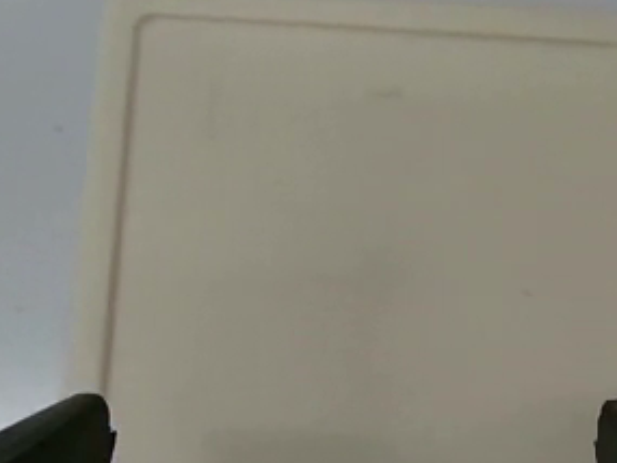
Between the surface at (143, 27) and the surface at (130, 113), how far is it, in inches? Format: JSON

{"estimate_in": 1.0}

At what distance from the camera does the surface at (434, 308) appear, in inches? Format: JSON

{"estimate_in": 8.7}

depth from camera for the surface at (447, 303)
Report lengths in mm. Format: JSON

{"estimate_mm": 222}

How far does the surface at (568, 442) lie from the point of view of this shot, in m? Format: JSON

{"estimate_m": 0.210}

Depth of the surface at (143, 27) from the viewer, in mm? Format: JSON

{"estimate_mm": 244}

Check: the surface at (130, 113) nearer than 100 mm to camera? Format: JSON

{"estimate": false}

